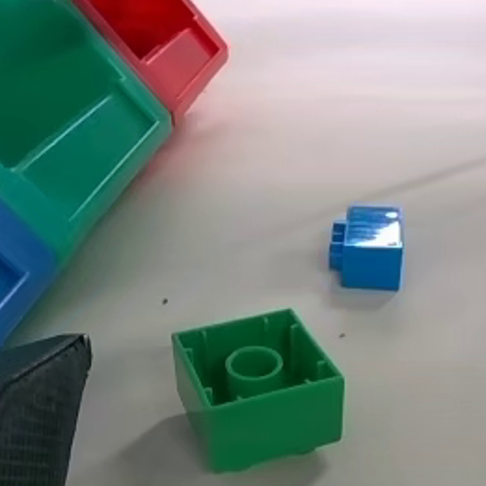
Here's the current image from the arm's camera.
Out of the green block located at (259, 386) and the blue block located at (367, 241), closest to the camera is the green block.
